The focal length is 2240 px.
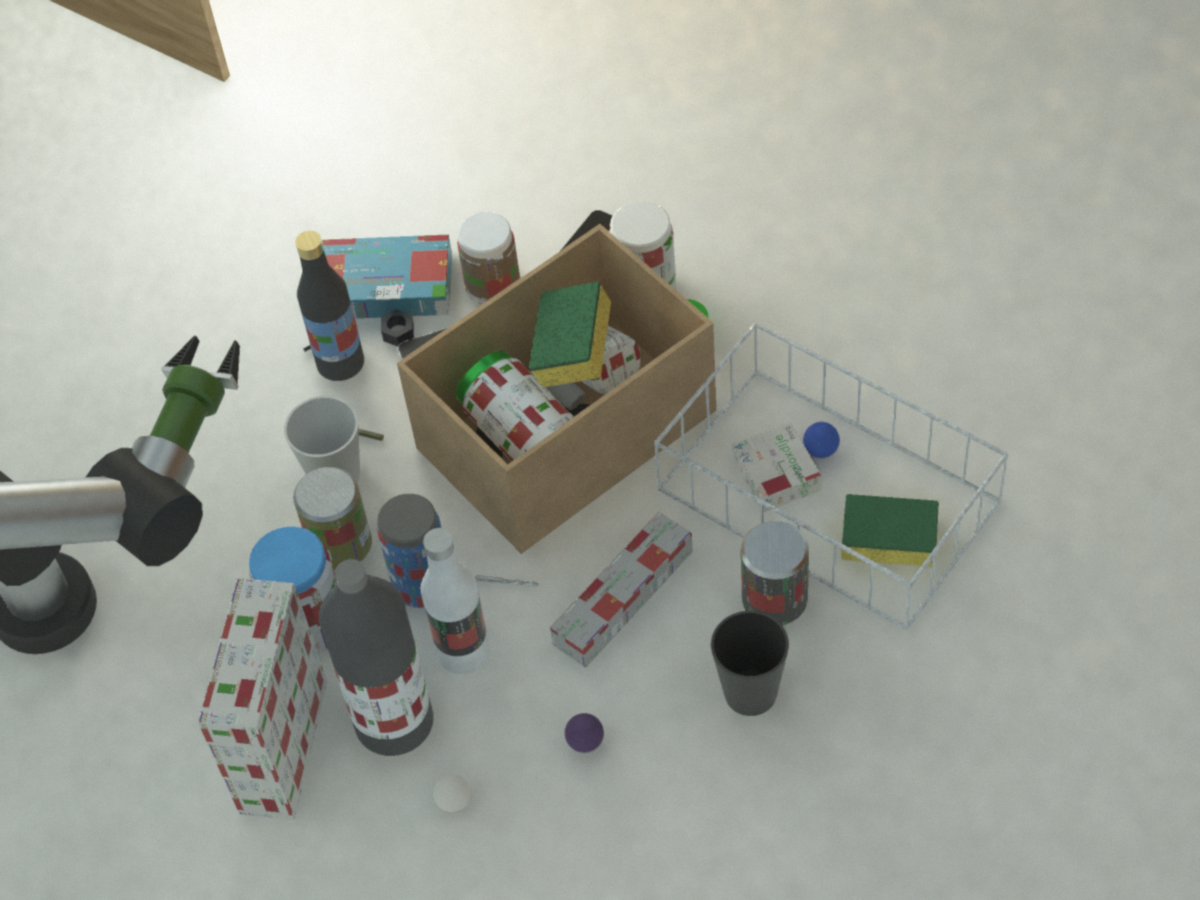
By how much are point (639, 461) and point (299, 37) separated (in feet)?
2.834

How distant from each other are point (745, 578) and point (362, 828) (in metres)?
0.492

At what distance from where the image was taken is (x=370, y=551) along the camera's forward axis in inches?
102.01

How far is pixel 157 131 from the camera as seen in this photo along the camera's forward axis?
299.0cm

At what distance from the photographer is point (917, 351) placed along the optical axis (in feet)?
8.869

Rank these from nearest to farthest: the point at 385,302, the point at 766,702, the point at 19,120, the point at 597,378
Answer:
the point at 766,702 < the point at 597,378 < the point at 385,302 < the point at 19,120

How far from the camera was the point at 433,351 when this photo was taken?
8.376ft

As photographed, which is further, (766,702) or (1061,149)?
(1061,149)

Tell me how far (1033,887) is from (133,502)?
1027 millimetres

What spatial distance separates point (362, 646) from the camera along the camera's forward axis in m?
2.246

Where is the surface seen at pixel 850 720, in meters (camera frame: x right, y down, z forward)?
(0.271, 0.293, 2.428)

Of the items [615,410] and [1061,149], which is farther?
[1061,149]

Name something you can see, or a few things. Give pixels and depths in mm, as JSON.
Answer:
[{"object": "cup", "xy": [324, 435], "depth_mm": 2642}, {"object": "can", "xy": [334, 513], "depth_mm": 2492}]

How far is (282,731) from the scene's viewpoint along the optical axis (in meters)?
2.325

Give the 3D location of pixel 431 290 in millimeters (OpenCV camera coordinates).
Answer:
(-207, -196, 2757)

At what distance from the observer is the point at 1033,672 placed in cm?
244.7

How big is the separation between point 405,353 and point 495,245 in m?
0.175

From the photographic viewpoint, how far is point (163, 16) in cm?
299.2
